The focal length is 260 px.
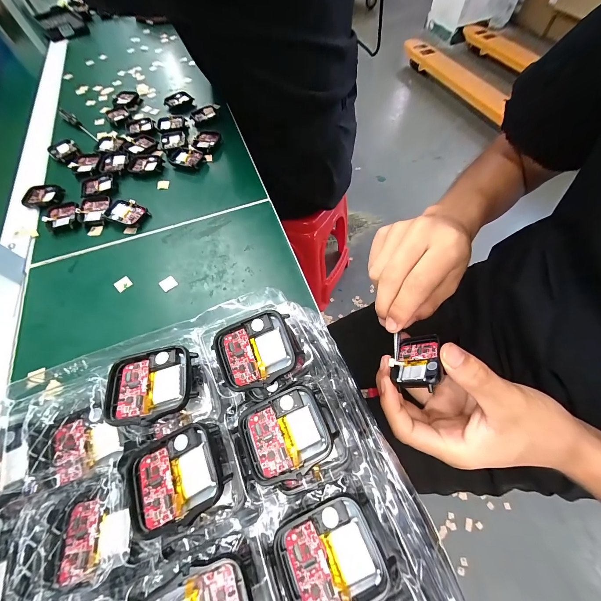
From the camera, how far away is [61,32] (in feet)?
2.00

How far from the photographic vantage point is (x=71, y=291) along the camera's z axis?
0.945 ft

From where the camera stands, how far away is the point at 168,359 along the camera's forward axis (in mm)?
147

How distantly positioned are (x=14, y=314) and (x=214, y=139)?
0.34 metres

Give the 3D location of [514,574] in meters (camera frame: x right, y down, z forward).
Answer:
(0.560, 0.718, 0.678)

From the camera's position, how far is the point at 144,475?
0.13 meters

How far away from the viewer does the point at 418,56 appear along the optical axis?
2.07m

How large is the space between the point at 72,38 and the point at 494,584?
1.71 meters

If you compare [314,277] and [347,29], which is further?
[314,277]

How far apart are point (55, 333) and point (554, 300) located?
53.7cm

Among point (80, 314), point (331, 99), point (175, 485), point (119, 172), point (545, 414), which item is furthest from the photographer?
point (331, 99)

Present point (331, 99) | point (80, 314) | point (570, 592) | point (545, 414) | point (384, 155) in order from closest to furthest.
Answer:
point (545, 414) < point (80, 314) < point (331, 99) < point (570, 592) < point (384, 155)

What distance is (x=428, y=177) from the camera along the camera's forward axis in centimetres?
159.2

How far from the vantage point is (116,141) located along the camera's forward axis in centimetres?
40.3

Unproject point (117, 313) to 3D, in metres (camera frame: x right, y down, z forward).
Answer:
(-0.194, 0.014, 0.274)

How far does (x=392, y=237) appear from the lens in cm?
22.7

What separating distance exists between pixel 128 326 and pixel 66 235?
170 mm

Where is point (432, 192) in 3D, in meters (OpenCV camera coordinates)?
(0.830, -0.681, 1.631)

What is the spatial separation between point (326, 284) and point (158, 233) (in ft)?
2.35

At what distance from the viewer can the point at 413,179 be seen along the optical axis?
1.57m

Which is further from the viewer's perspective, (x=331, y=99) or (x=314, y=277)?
(x=314, y=277)

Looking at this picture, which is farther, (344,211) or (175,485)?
(344,211)

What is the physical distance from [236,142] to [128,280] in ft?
0.92
